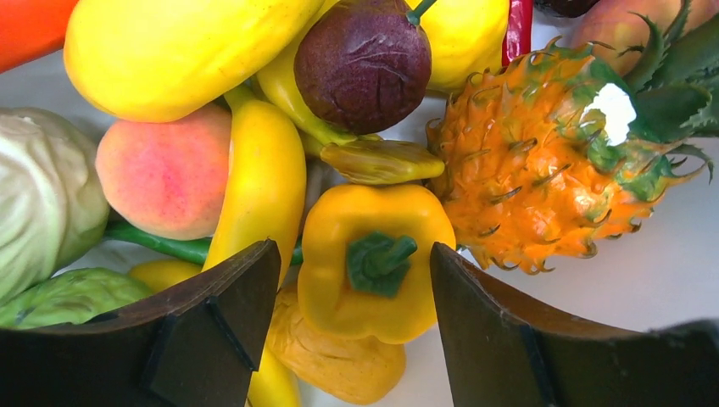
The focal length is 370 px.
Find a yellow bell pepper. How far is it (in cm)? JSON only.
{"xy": [376, 226], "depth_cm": 14.9}
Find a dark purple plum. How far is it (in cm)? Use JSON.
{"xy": [363, 59], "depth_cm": 13.5}
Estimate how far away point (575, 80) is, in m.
0.140
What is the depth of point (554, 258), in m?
0.195
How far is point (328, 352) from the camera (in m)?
0.191
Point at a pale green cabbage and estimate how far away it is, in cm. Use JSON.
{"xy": [53, 203], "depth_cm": 15.8}
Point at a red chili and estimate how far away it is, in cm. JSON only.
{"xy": [517, 37], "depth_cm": 19.7}
